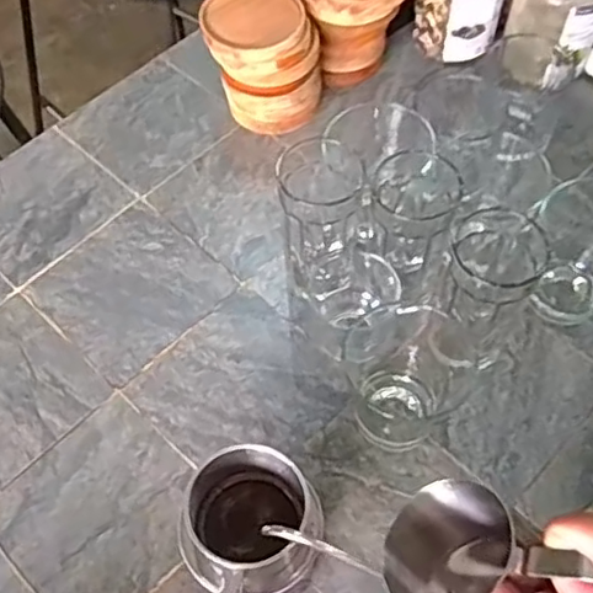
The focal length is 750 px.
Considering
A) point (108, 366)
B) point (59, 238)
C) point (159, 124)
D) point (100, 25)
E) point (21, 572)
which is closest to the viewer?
point (21, 572)

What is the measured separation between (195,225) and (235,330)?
127 millimetres

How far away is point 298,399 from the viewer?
24.83 inches

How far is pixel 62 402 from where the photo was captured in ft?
2.08

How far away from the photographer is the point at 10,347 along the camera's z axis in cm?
66.4

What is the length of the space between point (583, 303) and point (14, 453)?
50.6cm

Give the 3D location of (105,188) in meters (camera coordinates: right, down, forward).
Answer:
(-0.195, -0.109, 0.761)

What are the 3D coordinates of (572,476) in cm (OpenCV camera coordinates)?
(21.7, 14.3, 59.4)

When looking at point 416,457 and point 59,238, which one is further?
point 59,238

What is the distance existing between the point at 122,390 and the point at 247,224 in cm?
20.5

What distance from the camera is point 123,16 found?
247.0 cm

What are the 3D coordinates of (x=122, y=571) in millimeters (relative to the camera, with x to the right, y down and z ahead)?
(-132, 209, 558)

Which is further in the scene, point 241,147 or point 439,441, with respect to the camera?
point 241,147

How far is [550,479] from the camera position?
23.38 inches

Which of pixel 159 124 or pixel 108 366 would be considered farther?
pixel 159 124

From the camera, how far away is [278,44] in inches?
28.74

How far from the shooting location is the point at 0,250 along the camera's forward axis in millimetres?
724

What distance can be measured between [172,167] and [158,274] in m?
0.13

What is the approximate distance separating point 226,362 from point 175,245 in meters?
0.14

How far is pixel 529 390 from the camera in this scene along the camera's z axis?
0.63 meters

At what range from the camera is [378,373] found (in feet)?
2.04

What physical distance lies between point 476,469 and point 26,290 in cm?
43.3

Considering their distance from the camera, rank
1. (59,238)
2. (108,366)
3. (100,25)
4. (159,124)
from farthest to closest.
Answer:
(100,25) > (159,124) > (59,238) > (108,366)
